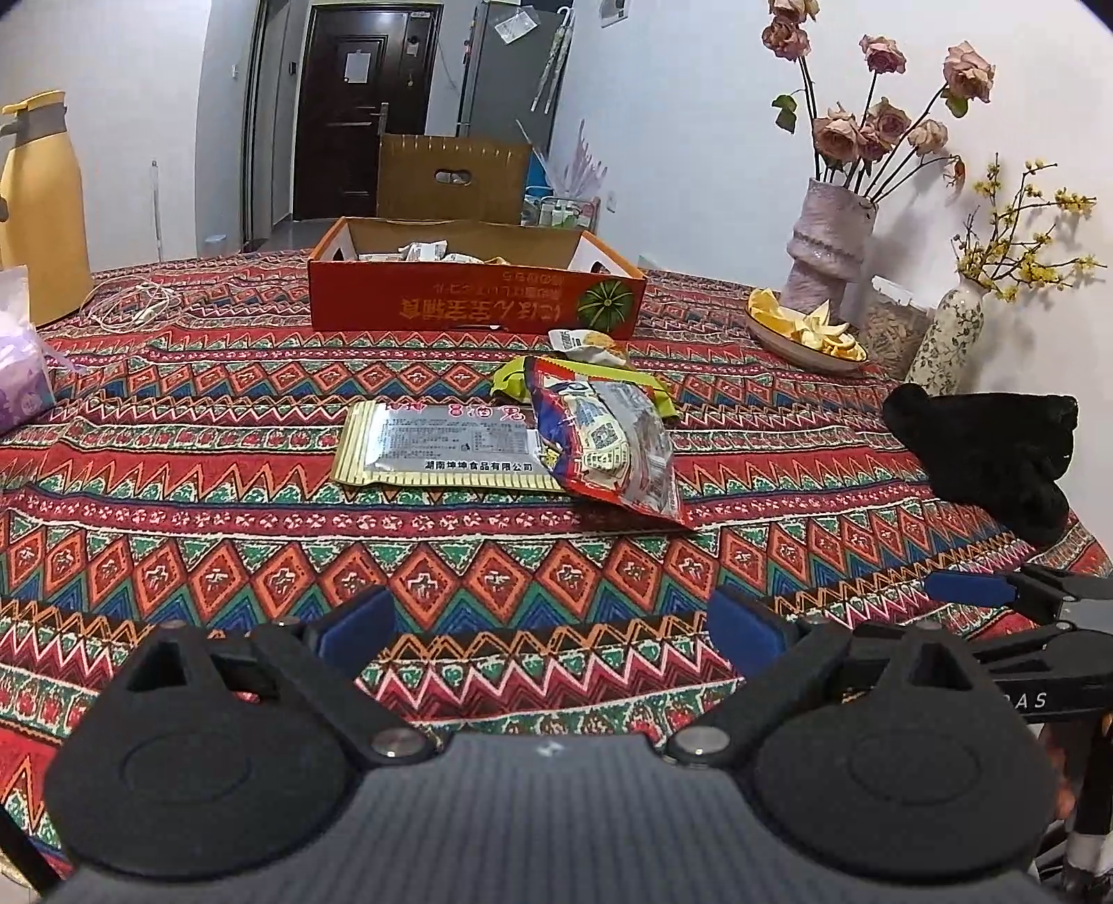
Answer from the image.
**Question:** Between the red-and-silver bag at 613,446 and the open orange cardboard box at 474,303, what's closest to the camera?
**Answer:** It's the red-and-silver bag.

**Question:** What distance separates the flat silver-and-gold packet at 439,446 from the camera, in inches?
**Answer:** Maybe 12.4in.

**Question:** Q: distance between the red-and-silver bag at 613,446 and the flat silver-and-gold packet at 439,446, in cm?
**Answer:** About 10.7cm, straight-line.

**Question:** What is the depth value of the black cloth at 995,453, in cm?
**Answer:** It's roughly 36.8cm from the lens.

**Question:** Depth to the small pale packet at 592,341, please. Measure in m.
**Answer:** Roughly 0.482m.

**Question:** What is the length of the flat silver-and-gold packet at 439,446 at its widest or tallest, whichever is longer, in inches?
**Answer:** around 5.1in

